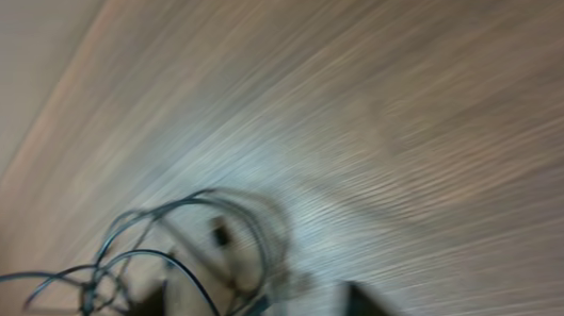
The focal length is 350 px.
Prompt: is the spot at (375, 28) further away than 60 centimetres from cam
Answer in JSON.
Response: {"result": false}

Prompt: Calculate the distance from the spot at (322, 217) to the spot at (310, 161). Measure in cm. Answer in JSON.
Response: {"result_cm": 4.8}

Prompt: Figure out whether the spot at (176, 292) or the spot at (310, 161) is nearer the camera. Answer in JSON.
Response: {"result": "spot at (310, 161)"}

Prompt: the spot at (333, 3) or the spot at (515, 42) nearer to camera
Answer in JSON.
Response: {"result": "spot at (515, 42)"}

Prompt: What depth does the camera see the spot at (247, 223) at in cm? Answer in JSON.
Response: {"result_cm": 32.9}

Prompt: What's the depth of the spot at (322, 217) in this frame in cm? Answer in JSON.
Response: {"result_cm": 28.7}

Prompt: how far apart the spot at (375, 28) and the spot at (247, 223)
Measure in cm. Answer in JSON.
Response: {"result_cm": 20.0}

